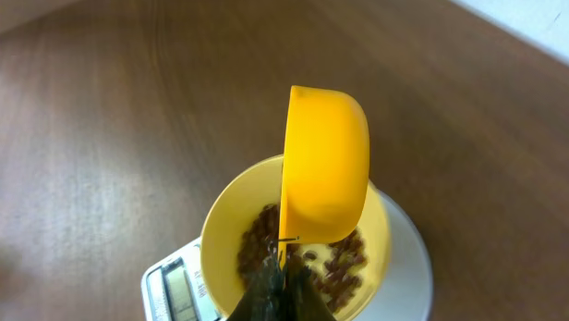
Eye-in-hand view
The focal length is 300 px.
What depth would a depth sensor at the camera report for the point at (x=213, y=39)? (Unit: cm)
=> 49.3 cm
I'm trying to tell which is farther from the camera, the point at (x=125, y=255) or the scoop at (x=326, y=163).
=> the point at (x=125, y=255)
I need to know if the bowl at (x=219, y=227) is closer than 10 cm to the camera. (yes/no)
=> no
